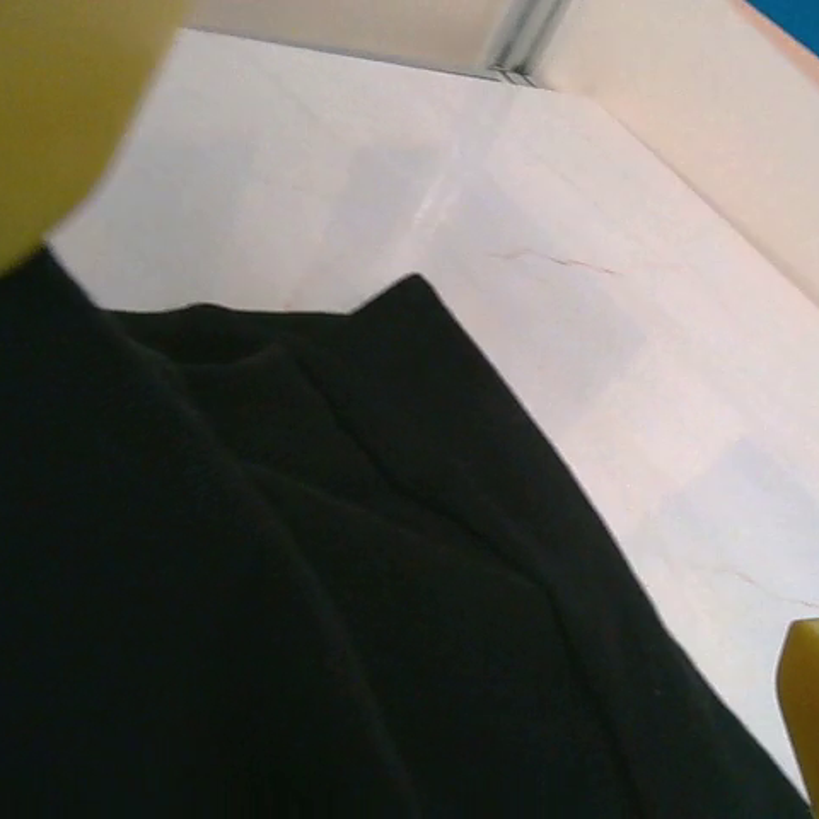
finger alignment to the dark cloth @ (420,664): left: 15 millimeters, then down: 43 millimeters
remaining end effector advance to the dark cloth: 37 millimeters
